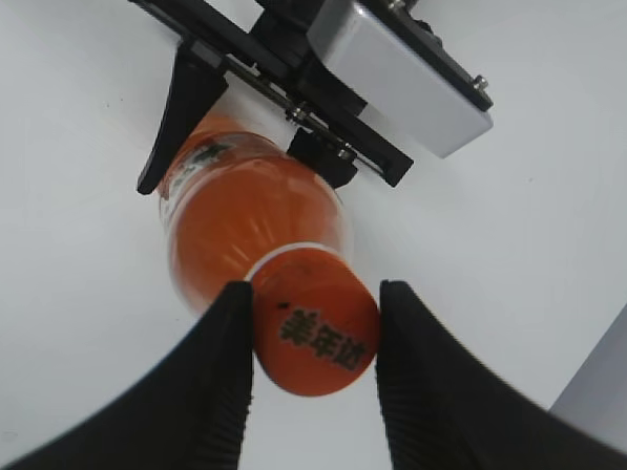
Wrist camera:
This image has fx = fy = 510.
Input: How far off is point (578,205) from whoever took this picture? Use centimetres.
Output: 43.3
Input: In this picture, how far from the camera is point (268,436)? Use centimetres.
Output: 39.3
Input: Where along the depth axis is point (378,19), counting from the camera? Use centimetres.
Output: 15.6
